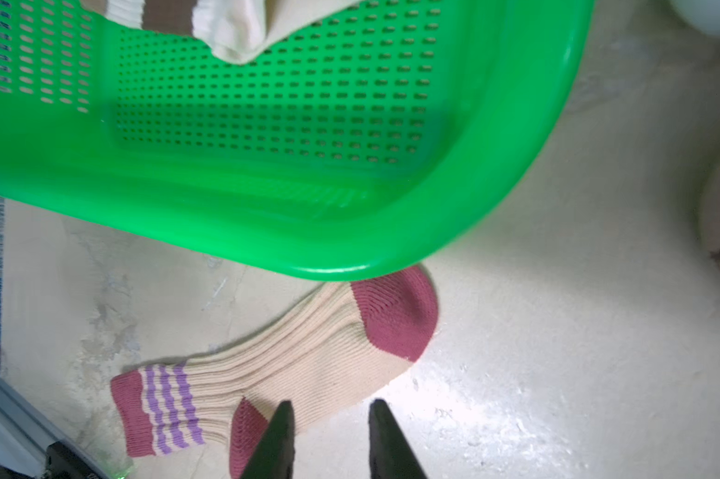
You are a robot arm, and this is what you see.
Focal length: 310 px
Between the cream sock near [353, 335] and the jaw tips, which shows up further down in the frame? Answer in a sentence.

The jaw tips are further down in the frame.

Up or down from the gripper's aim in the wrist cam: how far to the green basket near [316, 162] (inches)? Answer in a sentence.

Measured in the wrist cam image, the green basket's vertical distance from the end effector's aim line is 1.7 in up.

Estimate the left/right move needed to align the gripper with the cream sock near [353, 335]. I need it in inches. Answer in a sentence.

Taken left-right from the claw, the cream sock near [353, 335] is located 0.5 in to the right.

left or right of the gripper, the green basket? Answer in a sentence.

Relative to my fingers, the green basket is on my left.

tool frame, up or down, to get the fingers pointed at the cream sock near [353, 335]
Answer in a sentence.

In gripper coordinates, the vertical direction toward the cream sock near [353, 335] is down.

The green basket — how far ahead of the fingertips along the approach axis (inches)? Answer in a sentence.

Looking down the gripper's axis, the fingertips are behind the green basket by 5.5 in.

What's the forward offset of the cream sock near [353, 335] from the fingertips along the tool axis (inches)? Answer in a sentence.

Depth-wise, along the approach, the cream sock near [353, 335] lies in front of the fingers by 3.7 in.

